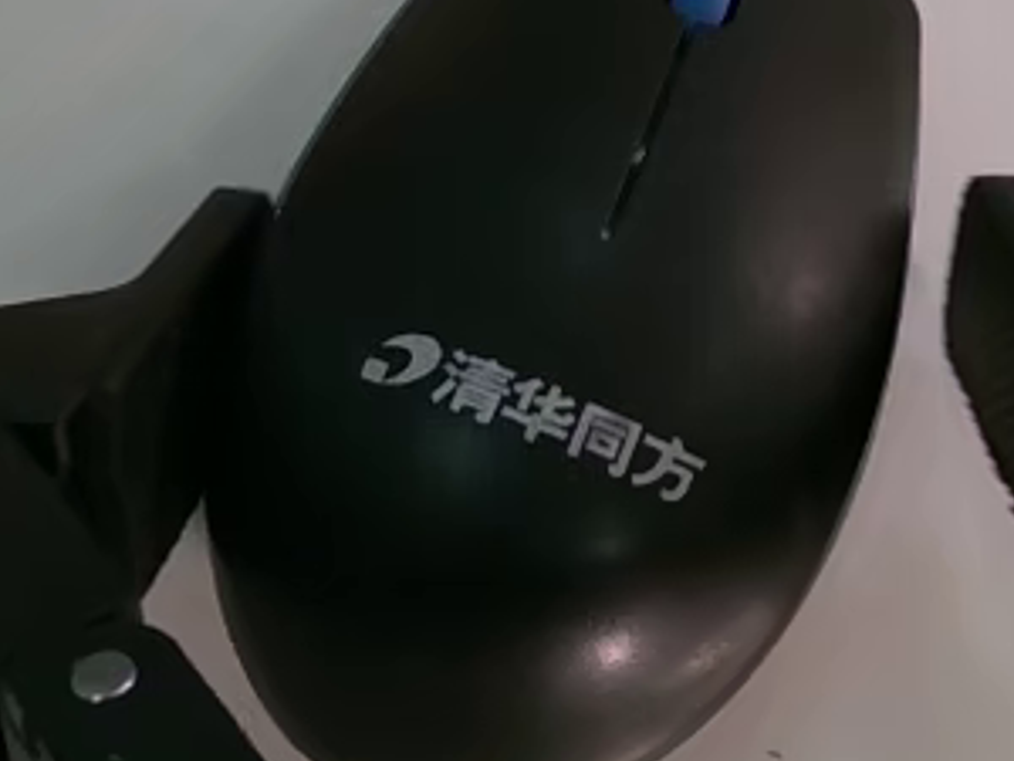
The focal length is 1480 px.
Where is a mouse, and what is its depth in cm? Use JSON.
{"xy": [589, 238], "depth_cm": 13.6}
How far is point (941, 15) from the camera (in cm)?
21.1
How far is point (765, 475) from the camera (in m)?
0.131
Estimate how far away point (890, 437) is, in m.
0.180
